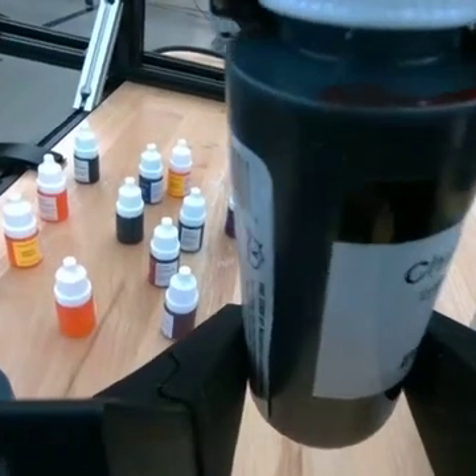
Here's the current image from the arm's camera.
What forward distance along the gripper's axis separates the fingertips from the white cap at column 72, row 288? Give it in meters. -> ~0.099m
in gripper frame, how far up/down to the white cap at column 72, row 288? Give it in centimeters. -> Down: 4.4cm
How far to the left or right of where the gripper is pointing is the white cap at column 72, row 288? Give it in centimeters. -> Left: 11.8cm
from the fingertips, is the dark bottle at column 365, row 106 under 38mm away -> No
